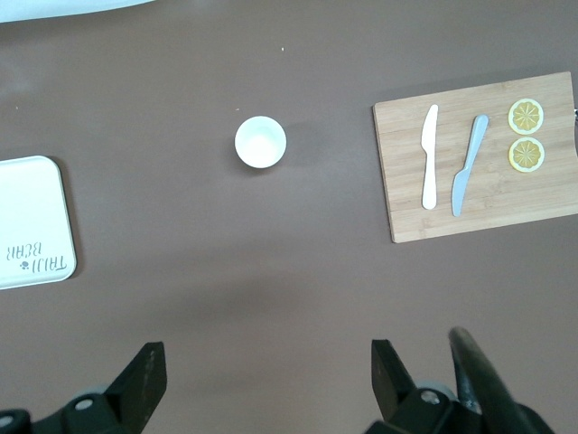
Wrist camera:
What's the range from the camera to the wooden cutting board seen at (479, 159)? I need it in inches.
23.0 in
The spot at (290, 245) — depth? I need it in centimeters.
61.0 cm
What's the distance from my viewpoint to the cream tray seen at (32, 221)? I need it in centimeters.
60.8 cm
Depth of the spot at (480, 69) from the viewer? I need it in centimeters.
58.8 cm
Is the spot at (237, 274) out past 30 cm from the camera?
yes
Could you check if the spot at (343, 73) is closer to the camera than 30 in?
yes
